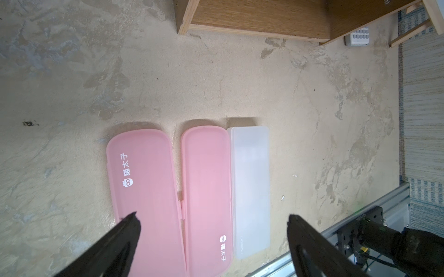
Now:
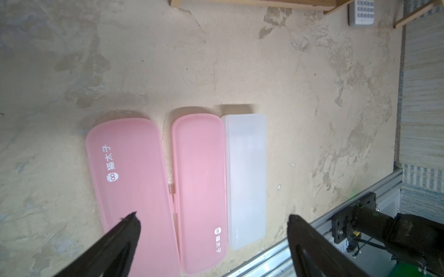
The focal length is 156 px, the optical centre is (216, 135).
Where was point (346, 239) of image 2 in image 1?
[353, 255]
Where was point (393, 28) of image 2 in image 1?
[389, 46]
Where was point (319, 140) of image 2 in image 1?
[321, 152]
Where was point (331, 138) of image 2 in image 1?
[333, 150]
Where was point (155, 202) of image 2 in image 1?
[165, 207]
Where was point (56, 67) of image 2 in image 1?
[84, 85]
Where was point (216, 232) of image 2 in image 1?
[221, 240]
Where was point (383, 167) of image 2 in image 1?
[388, 181]
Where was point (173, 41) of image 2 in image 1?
[184, 62]
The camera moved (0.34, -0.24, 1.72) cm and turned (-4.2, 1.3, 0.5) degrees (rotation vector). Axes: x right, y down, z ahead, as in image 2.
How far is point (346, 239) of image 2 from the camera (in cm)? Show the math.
Same point in image 1: (353, 255)
Lens distortion: small, but non-square pixels can throw off triangulation
Estimated depth ≈ 41.4 cm
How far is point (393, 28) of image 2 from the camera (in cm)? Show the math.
Same point in image 1: (389, 46)
Lens distortion: small, but non-square pixels can throw off triangulation
Estimated depth ≈ 43.7 cm
